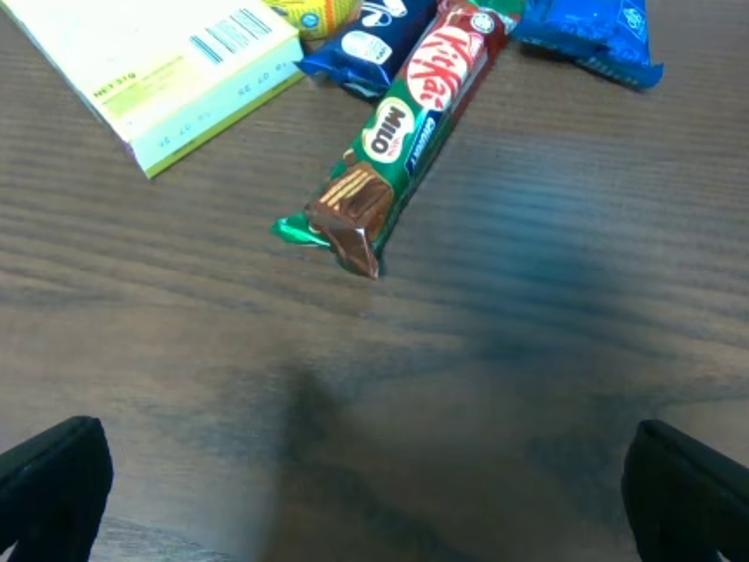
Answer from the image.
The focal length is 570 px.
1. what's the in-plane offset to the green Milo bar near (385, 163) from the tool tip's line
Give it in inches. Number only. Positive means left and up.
-0.3, +0.6
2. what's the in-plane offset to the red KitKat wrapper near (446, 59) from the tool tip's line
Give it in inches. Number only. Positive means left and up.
-1.3, +1.7
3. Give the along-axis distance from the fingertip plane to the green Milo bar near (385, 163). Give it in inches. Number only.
4.5
